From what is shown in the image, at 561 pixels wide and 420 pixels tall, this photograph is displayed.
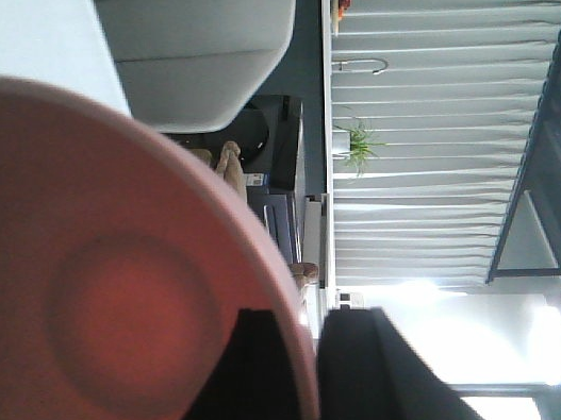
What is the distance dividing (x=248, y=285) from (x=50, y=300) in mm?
61

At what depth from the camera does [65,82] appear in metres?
0.500

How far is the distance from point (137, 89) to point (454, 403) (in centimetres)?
98.4

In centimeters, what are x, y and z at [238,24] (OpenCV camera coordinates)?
(-7.7, -34.5, 97.9)

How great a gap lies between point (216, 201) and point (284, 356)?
0.030 meters

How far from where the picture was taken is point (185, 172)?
95 millimetres

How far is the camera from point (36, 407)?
0.157 meters

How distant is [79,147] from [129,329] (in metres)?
0.061

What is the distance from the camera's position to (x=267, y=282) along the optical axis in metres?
0.089

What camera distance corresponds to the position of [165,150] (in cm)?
9.6

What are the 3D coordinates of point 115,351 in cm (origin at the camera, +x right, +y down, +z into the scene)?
(-4.9, 4.2, 16.1)

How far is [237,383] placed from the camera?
0.085 m

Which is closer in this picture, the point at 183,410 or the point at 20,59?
the point at 183,410

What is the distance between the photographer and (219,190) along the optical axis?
9.8cm

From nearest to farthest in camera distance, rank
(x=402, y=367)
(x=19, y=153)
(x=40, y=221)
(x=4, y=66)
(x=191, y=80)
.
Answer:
(x=402, y=367) → (x=19, y=153) → (x=40, y=221) → (x=4, y=66) → (x=191, y=80)

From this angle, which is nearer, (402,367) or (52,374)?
(402,367)

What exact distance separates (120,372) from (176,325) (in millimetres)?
22

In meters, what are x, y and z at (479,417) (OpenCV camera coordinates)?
(0.030, 0.031, 0.077)

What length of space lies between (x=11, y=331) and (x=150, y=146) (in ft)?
0.303

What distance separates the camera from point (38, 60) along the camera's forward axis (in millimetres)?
455

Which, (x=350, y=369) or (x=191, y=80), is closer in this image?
(x=350, y=369)

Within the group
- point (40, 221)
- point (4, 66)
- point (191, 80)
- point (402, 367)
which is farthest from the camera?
point (191, 80)

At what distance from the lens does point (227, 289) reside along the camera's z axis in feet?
0.492
